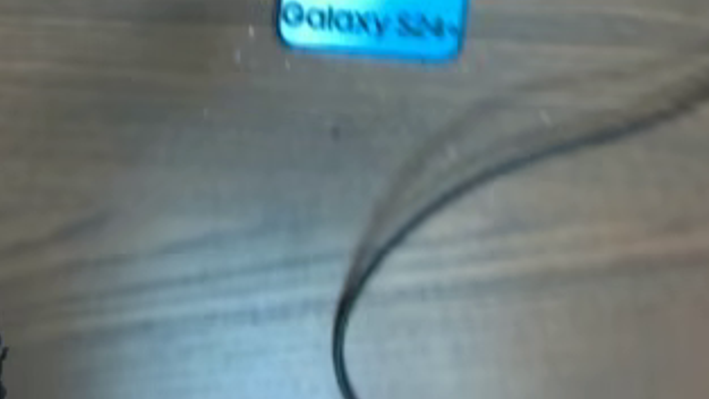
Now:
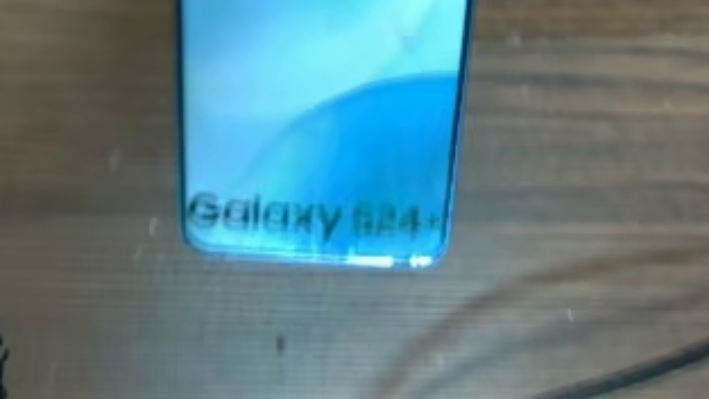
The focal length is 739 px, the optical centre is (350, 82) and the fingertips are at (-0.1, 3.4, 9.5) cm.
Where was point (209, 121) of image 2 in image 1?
out of view
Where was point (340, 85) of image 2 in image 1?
out of view
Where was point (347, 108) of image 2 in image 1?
out of view
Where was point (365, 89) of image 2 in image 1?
out of view
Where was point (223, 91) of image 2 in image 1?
out of view
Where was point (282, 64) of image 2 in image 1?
out of view
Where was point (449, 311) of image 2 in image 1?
[458, 108]
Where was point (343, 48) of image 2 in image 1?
out of view
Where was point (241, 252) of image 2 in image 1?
[317, 48]
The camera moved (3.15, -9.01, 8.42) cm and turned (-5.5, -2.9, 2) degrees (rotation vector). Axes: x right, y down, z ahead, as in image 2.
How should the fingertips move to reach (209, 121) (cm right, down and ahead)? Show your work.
In image 1: out of view, so can't triangulate
Depth by eye ≈ 19.5 cm
Right of the camera = (x − centre x) × depth / focal length = (209 − 350) × 19.5 / 739 = -3.7 cm
Down from the camera = (y − centre y) × depth / focal length = (121 − 82) × 19.5 / 739 = 1.0 cm
From the fingertips = (right, down, depth) − fingertips = (-3.7, 1.0, 19.5) − (-0.1, 3.4, 9.5) = (-3.6, -2.4, 10.0) cm
Is that point where the fingertips would close? no
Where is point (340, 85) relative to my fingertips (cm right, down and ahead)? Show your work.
In image 1: out of view, so can't triangulate
Depth by eye ≈ 19.2 cm
Right of the camera = (x − centre x) × depth / focal length = (340 − 350) × 19.2 / 739 = -0.3 cm
Down from the camera = (y − centre y) × depth / focal length = (85 − 82) × 19.2 / 739 = 0.1 cm
From the fingertips = (right, down, depth) − fingertips = (-0.3, 0.1, 19.2) − (-0.1, 3.4, 9.5) = (-0.2, -3.3, 9.7) cm
Is that point where the fingertips would close? no
